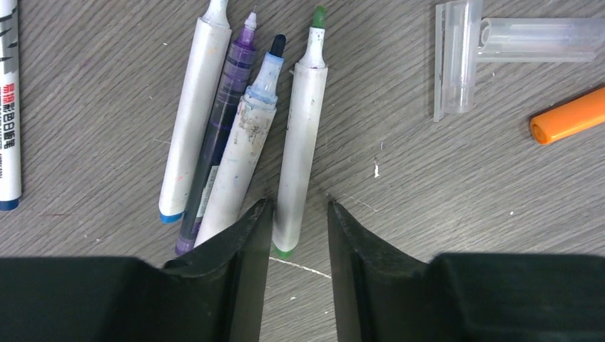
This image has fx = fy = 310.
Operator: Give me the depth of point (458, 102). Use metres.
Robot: 0.123 metres from the camera.
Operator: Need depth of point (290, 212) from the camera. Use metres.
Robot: Maybe 0.138 metres.
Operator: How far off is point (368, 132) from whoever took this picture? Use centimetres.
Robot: It's 13.3 centimetres away.
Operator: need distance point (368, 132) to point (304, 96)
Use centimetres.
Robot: They're about 3.4 centimetres apart.
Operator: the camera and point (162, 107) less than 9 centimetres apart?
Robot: Nope.
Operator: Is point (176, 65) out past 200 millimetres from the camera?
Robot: Nope.
